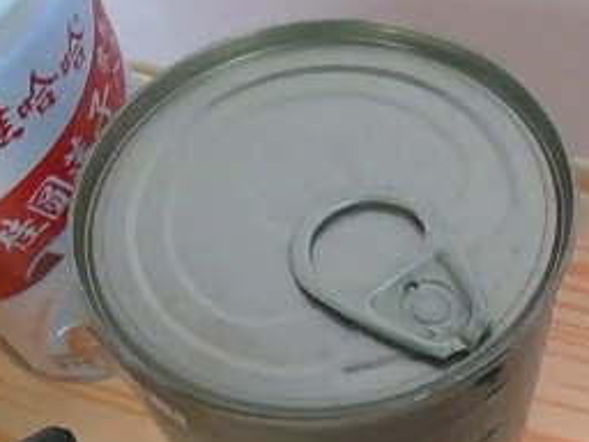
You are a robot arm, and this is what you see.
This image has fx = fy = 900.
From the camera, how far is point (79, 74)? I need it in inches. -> 6.9 in
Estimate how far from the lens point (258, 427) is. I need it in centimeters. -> 11.6 cm
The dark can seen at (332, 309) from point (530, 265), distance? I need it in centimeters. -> 2.9 cm
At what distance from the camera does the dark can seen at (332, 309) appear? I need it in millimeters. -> 123 mm
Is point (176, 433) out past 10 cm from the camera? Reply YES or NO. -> YES
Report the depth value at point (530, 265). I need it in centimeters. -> 12.6 cm
